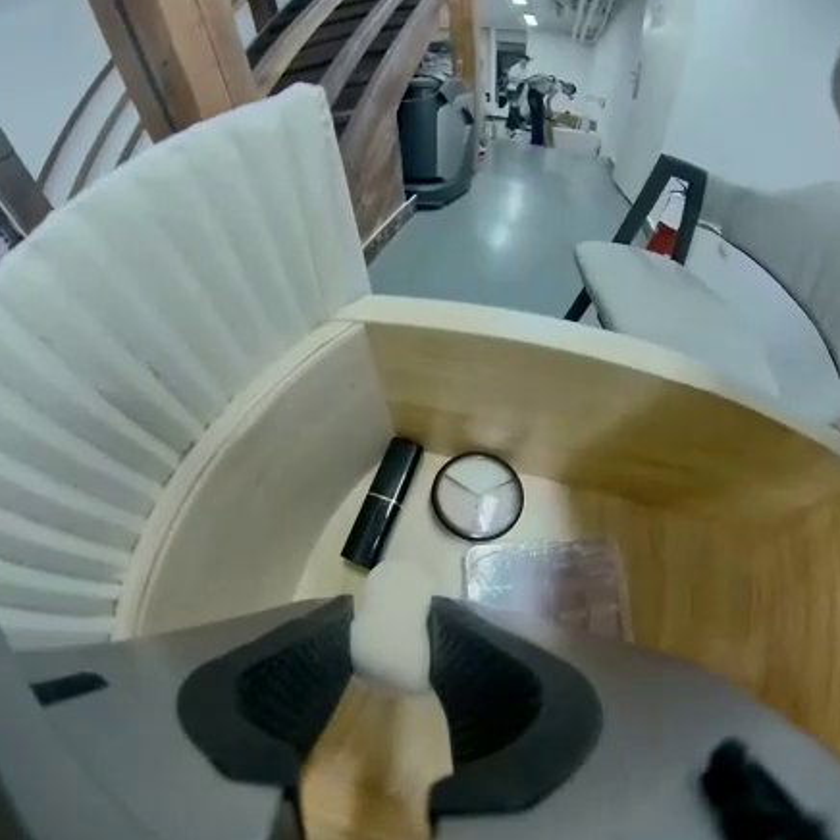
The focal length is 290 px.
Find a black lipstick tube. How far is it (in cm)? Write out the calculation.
Pixel: (378, 513)
Endpoints: (357, 563), (409, 440)
Span in the image = sqrt((409 - 357)^2 + (563 - 440)^2) = 134 px
Actual span: about 7.2 cm
Distance = focal length * actual span / span in the image = 290 * 7.2 / 134 = 15.6 cm
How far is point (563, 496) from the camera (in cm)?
15.4
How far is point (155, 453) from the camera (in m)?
0.072
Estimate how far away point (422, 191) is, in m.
1.240
